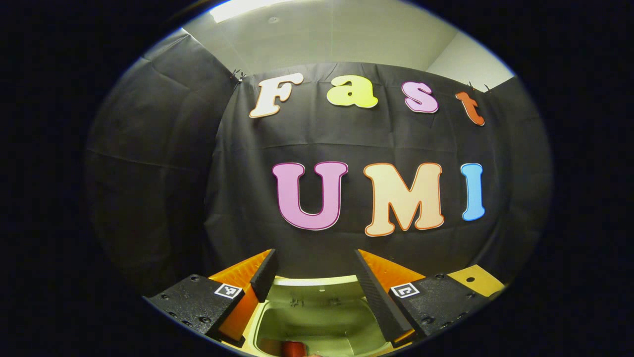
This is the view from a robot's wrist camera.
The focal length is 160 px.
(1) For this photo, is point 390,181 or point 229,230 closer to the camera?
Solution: point 390,181
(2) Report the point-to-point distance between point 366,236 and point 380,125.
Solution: 48.9 centimeters
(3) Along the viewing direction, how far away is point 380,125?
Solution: 55.7 centimeters
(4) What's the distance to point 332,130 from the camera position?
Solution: 58.2 centimeters
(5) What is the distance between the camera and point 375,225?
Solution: 52.2 centimeters
